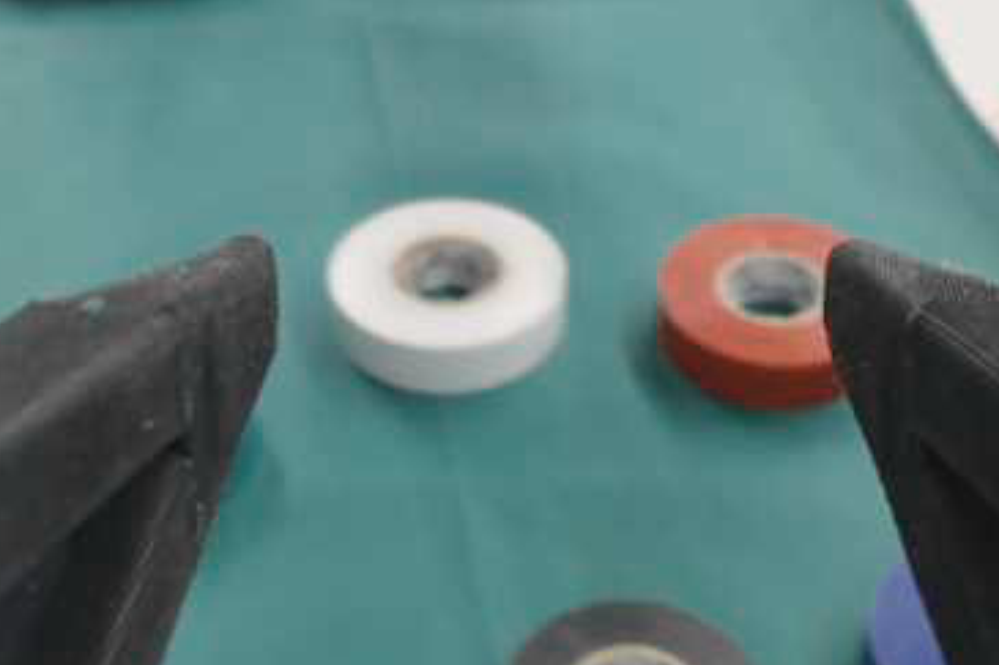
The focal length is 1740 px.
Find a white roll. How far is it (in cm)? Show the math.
Pixel: (450, 288)
Opposite edges: (329, 296), (565, 296)
Size in the image = 565 − 329 = 236 px
Actual size ≈ 7.5 cm
Depth = focal length × actual size ÷ size in the image = 1740 × 7.5 ÷ 236 = 55.3 cm
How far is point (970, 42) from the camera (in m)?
2.269
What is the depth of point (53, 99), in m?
0.669
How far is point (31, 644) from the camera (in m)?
0.131
